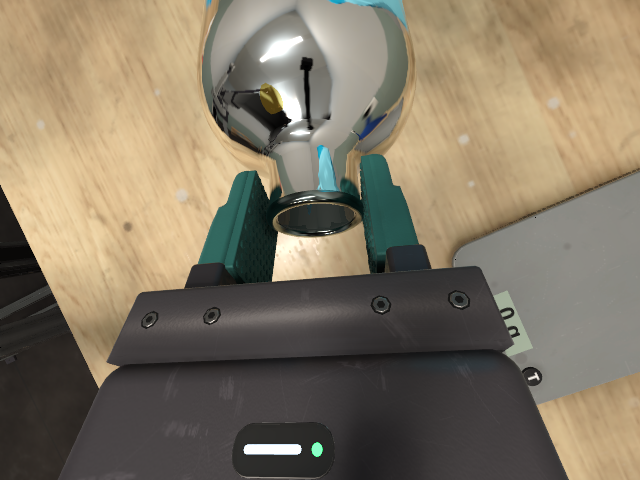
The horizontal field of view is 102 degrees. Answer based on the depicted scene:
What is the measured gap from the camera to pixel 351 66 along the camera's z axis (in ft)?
0.329

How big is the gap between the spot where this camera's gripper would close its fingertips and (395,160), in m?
0.167

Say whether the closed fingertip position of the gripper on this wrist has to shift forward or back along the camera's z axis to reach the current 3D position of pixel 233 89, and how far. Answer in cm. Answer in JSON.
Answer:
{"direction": "back", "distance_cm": 2.2}

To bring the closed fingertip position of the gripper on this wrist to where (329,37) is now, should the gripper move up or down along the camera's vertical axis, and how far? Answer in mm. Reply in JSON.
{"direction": "up", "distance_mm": 51}

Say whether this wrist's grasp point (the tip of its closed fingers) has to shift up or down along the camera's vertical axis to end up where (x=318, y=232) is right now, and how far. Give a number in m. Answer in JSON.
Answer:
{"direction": "down", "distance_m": 0.019}

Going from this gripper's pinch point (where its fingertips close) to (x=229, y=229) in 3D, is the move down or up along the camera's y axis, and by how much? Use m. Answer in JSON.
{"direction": "down", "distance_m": 0.019}

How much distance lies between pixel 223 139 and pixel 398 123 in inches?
3.53

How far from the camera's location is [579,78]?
24.0 centimetres

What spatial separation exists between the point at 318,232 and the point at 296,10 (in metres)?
0.093

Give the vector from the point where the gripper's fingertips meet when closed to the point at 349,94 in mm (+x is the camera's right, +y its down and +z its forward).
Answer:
(15, -37, -23)

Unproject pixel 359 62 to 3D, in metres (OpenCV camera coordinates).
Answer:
(0.015, -0.069, 0.100)

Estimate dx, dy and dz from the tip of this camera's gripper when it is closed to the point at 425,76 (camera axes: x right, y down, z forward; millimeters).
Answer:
(106, -138, 126)

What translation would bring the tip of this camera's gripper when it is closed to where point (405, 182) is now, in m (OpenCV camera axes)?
(0.090, -0.036, 0.135)

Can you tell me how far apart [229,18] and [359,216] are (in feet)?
0.304

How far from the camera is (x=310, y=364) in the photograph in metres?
0.057

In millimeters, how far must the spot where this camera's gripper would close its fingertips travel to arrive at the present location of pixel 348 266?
160

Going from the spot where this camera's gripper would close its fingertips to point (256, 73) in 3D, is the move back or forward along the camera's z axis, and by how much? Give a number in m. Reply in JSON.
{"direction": "back", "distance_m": 0.029}

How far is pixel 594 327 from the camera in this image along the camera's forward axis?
23.8 cm

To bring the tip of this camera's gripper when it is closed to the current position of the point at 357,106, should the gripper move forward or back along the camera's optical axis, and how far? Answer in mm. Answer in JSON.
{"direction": "back", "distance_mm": 19}

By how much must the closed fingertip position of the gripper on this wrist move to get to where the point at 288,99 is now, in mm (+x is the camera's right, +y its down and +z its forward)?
(-10, -34, -24)
